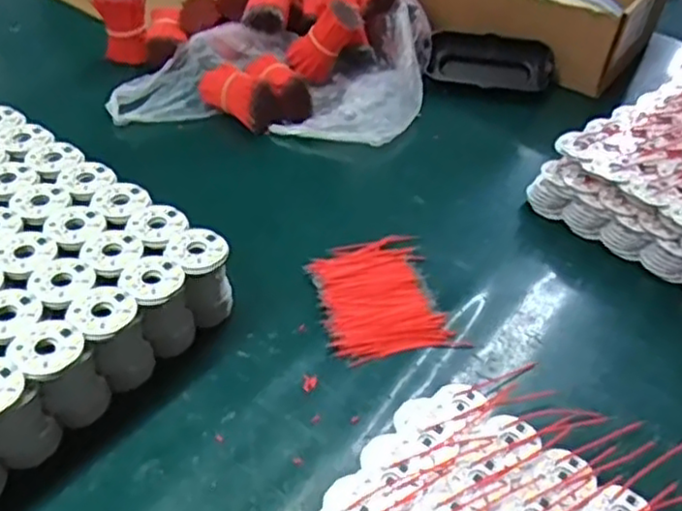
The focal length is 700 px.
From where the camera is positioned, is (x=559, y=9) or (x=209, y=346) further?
(x=559, y=9)

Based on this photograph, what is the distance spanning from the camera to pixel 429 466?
1.150ft

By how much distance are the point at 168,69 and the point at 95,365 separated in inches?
13.40

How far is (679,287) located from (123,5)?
1.601 ft

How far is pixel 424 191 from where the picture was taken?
0.534 metres

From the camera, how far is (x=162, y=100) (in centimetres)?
59.6

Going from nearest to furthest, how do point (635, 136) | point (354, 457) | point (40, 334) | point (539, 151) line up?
point (40, 334) → point (354, 457) → point (635, 136) → point (539, 151)

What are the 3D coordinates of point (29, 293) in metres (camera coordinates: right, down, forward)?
(-0.151, 0.019, 0.341)

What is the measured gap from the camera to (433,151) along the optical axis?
0.575m

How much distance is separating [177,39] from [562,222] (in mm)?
362

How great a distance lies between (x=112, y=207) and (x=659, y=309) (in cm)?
35.0

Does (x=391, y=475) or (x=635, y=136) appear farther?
(x=635, y=136)

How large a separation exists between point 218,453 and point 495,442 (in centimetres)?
14.2

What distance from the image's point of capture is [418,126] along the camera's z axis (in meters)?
0.595

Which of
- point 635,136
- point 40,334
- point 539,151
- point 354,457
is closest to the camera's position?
point 40,334

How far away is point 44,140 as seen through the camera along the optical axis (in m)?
0.435

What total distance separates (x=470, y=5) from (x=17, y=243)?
481mm

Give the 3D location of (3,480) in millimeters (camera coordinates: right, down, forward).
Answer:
(-156, 104, 325)

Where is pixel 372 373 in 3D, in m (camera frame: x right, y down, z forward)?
(0.018, 0.067, 0.403)

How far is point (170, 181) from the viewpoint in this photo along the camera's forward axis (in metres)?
0.541

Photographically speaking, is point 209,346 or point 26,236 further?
point 209,346

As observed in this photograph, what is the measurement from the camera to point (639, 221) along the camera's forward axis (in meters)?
0.469

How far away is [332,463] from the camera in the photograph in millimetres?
356
